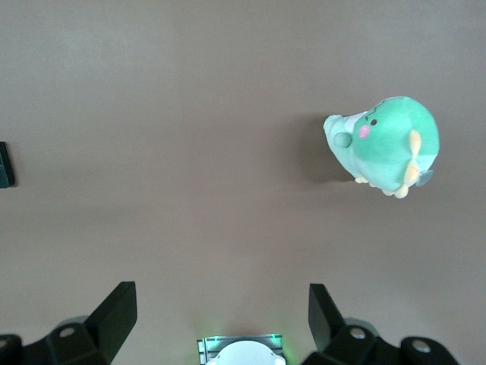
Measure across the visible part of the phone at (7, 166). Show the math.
Real size ≈ 6.9 cm
Edges: (7, 149), (7, 187)
Size in pixels = 187 - 149 = 38 px
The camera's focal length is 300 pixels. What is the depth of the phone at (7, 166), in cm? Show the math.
Depth = focal length · real size / size in pixels = 300 · 6.9 / 38 = 54.5 cm
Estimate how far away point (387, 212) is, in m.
0.58
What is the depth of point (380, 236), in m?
0.60
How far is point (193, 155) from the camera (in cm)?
53.6
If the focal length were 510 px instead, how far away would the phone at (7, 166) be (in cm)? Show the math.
Depth = focal length · real size / size in pixels = 510 · 6.9 / 38 = 92.6 cm
